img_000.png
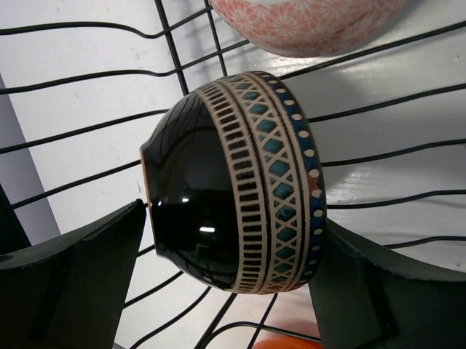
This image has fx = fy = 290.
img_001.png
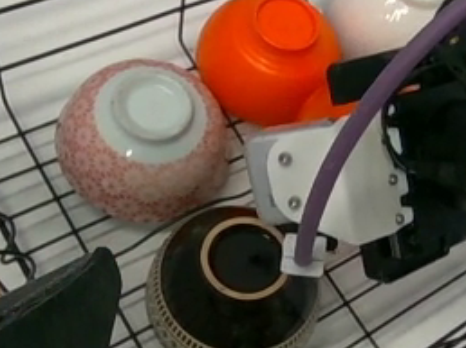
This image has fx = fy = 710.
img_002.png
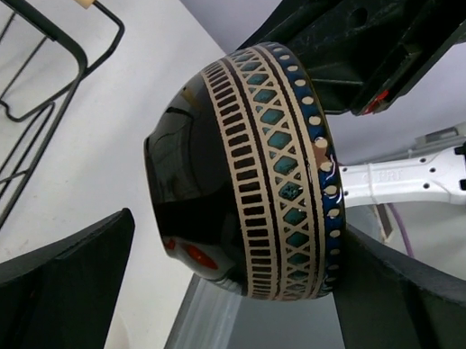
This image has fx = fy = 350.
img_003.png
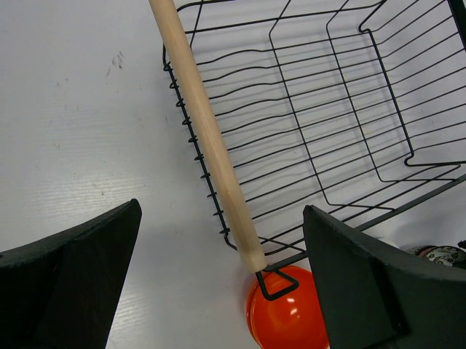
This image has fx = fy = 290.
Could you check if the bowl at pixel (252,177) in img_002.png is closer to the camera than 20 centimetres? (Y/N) Y.
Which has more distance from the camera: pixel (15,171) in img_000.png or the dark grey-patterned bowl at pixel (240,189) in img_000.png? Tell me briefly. Pixel (15,171) in img_000.png, by depth.
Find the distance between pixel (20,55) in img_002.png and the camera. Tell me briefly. Roughly 41.1 centimetres from the viewpoint.
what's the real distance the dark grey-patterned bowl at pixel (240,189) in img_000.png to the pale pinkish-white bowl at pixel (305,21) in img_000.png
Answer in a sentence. That's roughly 7.6 centimetres.
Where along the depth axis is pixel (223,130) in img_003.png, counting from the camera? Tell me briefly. Depth: 42.3 centimetres.
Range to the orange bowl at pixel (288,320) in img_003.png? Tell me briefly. Maybe 38.9 centimetres.
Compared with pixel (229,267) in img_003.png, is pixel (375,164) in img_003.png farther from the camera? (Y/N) Y.
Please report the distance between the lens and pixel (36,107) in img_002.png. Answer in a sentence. I'd say 38.9 centimetres.
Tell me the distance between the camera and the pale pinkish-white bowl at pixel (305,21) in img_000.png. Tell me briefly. Roughly 11.7 centimetres.
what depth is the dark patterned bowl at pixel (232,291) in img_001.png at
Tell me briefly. Estimated at 40.5 centimetres.
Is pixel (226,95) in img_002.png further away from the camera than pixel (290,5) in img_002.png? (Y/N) N.
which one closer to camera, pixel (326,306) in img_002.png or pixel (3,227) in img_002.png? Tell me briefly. Pixel (3,227) in img_002.png.
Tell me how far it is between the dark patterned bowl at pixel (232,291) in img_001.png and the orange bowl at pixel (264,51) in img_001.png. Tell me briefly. Around 18.0 centimetres.
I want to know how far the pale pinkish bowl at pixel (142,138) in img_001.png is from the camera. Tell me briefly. About 45.0 centimetres from the camera.
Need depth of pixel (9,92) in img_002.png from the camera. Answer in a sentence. It's roughly 39.3 centimetres from the lens.
